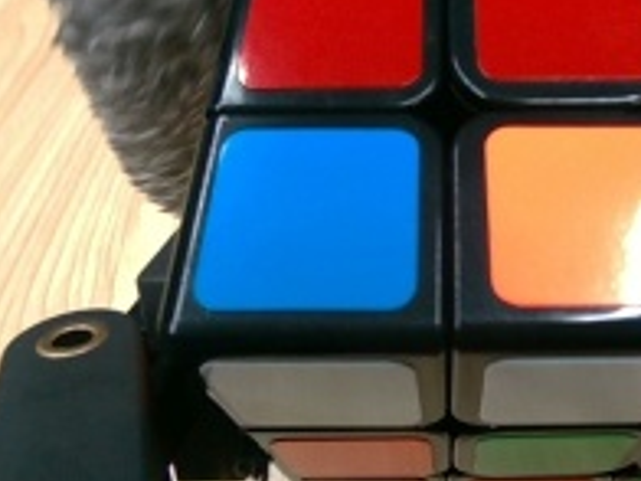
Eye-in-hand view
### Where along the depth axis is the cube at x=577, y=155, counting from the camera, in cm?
Somewhere near 6.4 centimeters.

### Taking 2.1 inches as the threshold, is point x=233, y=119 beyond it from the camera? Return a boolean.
True

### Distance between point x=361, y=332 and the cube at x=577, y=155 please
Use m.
Looks like 0.026 meters.

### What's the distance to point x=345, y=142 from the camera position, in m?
Maybe 0.069 meters.

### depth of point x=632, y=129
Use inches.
The camera is 2.5 inches from point x=632, y=129.

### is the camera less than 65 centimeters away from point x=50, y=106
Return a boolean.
True

